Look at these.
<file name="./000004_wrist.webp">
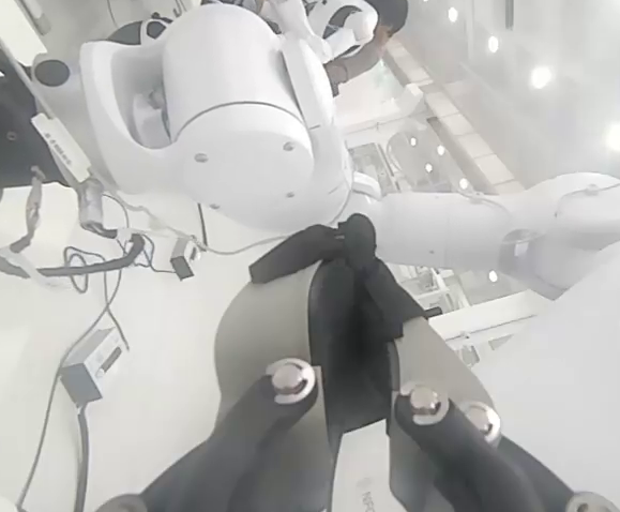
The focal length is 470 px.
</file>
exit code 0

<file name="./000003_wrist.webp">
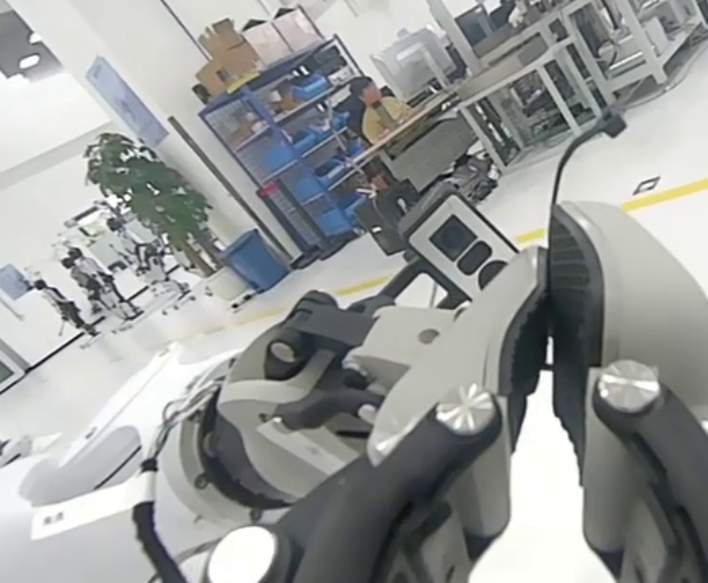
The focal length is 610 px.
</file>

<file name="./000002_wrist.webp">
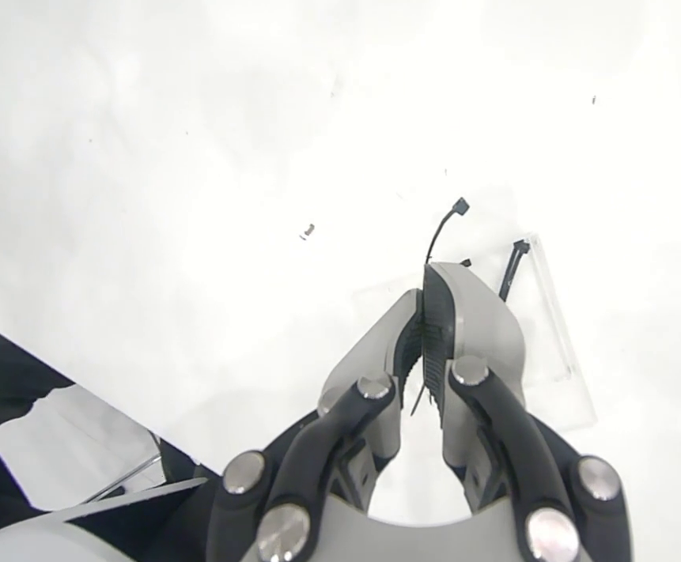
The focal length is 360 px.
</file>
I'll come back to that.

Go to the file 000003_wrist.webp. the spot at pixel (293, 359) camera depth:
20 centimetres
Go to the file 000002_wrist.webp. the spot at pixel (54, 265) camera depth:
32 centimetres
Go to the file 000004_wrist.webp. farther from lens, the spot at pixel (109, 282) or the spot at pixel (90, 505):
The spot at pixel (109, 282)
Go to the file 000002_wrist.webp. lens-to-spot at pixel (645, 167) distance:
14 centimetres
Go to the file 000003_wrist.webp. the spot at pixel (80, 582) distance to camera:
30 centimetres
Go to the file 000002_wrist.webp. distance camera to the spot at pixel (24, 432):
167 centimetres
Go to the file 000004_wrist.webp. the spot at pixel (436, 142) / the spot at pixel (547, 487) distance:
669 centimetres
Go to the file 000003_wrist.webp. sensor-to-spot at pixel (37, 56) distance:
710 centimetres
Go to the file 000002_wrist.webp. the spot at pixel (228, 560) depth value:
6 centimetres
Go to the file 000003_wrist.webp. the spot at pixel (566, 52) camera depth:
373 centimetres
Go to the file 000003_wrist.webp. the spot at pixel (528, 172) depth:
388 centimetres
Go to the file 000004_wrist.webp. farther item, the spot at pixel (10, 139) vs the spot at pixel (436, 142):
The spot at pixel (436, 142)
